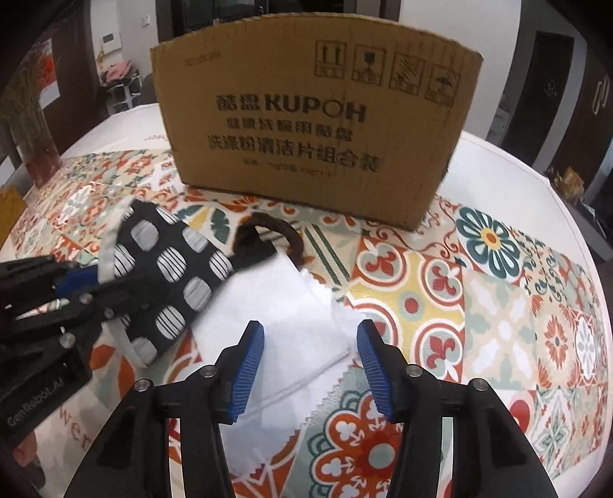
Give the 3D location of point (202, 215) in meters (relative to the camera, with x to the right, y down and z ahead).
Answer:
(-0.096, -0.043, 0.193)

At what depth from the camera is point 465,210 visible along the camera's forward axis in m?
0.21

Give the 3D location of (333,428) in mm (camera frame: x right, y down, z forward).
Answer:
(12, 90, 106)

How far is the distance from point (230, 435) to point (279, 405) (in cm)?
3.5

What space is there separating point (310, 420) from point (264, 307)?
0.07 m

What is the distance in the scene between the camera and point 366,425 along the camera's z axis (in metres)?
0.11

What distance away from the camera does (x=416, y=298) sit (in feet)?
0.50

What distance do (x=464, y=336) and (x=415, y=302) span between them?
0.05 meters

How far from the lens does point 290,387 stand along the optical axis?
0.390 ft

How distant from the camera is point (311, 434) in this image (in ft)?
0.34

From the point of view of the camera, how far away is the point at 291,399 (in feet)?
0.38

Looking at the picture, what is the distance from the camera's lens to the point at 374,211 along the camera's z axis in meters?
0.18

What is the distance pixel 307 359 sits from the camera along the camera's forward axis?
0.13 metres

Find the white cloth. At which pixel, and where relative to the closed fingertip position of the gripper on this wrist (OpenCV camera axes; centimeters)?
(284, 314), offset (-1.7, -0.6, 1.0)

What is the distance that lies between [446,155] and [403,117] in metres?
0.04

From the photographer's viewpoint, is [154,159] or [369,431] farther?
[154,159]

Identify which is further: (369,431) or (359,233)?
(359,233)

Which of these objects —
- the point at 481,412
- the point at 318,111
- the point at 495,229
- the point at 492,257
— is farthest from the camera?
the point at 495,229

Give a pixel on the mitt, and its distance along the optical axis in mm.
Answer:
(172,268), 118 mm
